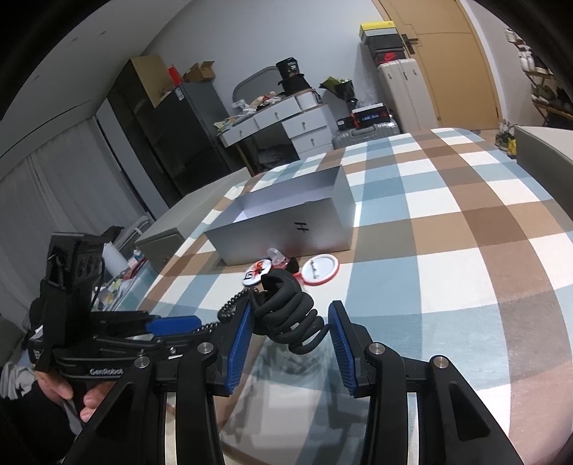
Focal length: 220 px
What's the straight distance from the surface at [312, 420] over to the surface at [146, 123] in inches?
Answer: roughly 113.6 inches
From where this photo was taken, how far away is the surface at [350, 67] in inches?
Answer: That's 55.4 inches.
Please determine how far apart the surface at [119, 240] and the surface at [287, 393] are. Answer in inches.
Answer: 82.5 inches
